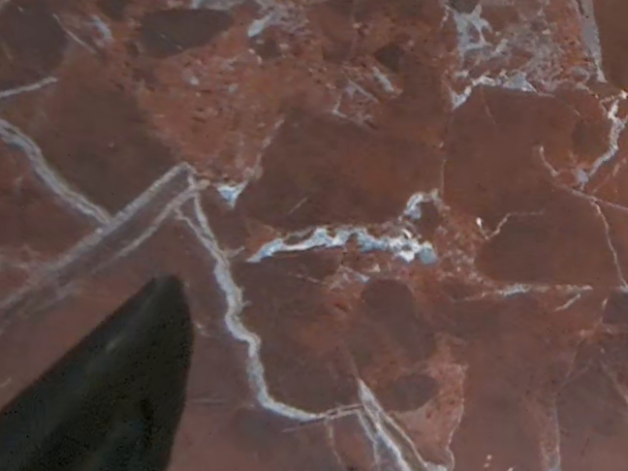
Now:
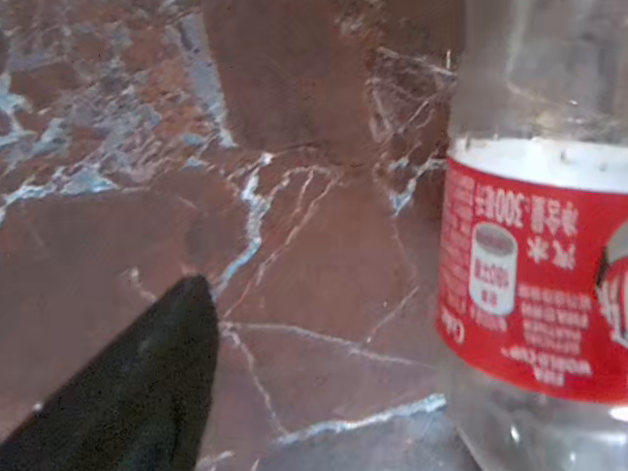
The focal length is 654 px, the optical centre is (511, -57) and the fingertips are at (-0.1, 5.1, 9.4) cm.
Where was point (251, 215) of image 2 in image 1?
[612, 129]
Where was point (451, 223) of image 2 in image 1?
out of view
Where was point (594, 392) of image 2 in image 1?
out of view
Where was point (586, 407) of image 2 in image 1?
out of view
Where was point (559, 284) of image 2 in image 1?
out of view
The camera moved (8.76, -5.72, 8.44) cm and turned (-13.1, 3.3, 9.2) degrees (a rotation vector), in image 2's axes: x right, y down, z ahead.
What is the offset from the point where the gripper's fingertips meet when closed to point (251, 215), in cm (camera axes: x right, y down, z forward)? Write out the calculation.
Same point in image 1: (612, 129)
Lens distortion: small
Without the rotation = (612, 129) rotated by (13.1, -3.3, -9.2) degrees = (586, -40)
Parallax in x = 586 − 251 = 335 px
Pixels from centre = 586 − 511 = 75 px
Depth = (focal length × move right − pixels from centre × move ahead) ÷ parallax = (654 × 8.76 − 75 × 8.44) ÷ 335 = (5729.04 − 633) ÷ 335 = 5096.04 ÷ 335 = 15.2 cm
Right of the camera ≈ -6.0 cm
Down from the camera ≈ 5.9 cm
Offset = (right, down, depth) − fingertips = (-6.0, 5.9, 15.2) − (-0.1, 5.1, 9.4) = (-5.9, 0.8, 5.8) cm
Is that point where the fingertips would close? no
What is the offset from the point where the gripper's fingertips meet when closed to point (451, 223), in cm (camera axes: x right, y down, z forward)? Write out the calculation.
Same point in image 1: out of view, so can't triangulate
Depth by eye ≈ 12.5 cm
Right of the camera ≈ -1.1 cm
Down from the camera ≈ 5.0 cm
Offset = (right, down, depth) − fingertips = (-1.1, 5.0, 12.5) − (-0.1, 5.1, 9.4) = (-1.0, -0.1, 3.1) cm
Is that point where the fingertips would close? no
